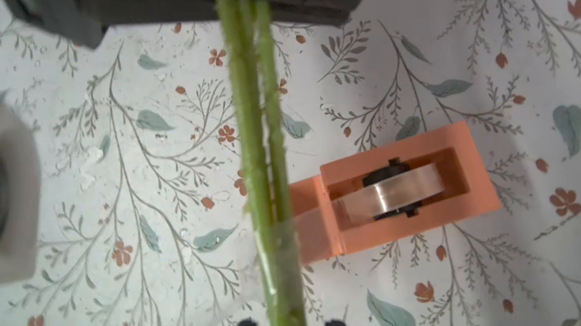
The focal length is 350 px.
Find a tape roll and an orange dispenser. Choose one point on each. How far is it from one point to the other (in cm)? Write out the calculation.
Tape roll: at (415, 184), depth ≈ 16.3 cm
Orange dispenser: at (331, 230), depth ≈ 18.7 cm
Offset across the image ≈ 4.4 cm
Depth offset = 18.7 − 16.3 = 2.4 cm
Total distance = √(offset across the image² + depth offset²) = √(4.4² + 2.4²) = 5.0 cm
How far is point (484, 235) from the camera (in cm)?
21.8
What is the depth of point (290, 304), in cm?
9.9
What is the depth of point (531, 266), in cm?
21.1
